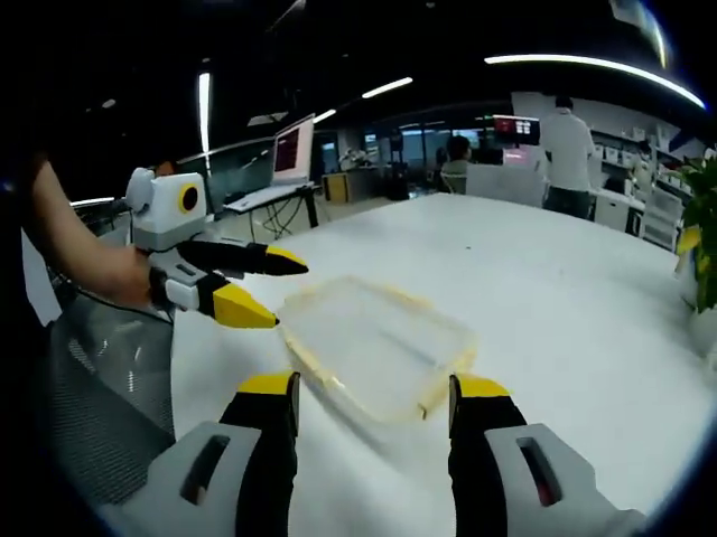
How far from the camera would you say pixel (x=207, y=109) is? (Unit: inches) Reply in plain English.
I'd say 117.4 inches.

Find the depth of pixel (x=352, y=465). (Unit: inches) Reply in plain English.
About 5.6 inches from the camera.

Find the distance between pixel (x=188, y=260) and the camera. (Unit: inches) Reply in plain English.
It's roughly 7.4 inches from the lens.

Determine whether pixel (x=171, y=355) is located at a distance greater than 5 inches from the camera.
yes

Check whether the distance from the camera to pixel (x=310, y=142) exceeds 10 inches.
yes

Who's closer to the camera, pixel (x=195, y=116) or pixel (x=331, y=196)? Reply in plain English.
Pixel (x=195, y=116) is in front.

